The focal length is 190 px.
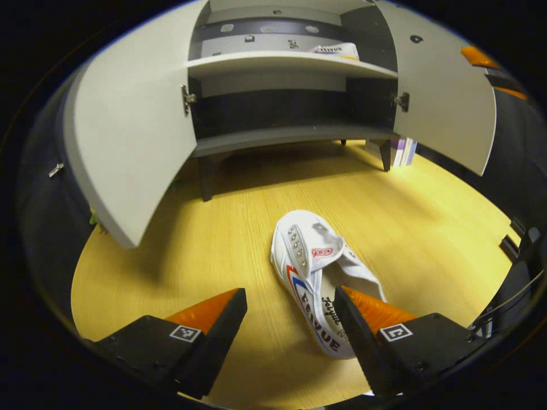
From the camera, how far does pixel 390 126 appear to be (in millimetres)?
352

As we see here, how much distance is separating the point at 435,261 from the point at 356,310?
225 millimetres

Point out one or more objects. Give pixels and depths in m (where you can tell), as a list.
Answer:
- wooden floor [210, 238]: 0.289 m
- shelf [275, 63]
- grey shoe cabinet [278, 85]: 0.458 m
- white shoe [319, 279]: 0.153 m

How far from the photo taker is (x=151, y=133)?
143mm

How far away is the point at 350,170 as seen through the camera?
44.1 centimetres

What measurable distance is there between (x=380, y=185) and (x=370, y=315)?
14.69 inches

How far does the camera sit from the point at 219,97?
0.447 m

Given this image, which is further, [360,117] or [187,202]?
[360,117]

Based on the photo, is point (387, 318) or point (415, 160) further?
point (415, 160)

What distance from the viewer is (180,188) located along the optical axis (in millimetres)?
442

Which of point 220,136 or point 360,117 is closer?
point 220,136

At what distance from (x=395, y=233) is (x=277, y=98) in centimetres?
53.1

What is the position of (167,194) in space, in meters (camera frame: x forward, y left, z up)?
(0.423, 0.280, 0.032)

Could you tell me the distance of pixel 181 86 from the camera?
0.654 feet

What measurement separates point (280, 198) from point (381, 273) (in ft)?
0.797

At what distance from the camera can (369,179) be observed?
40.2cm

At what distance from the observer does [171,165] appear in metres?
0.198

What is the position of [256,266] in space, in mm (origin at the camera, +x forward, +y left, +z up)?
(238, 24, -97)
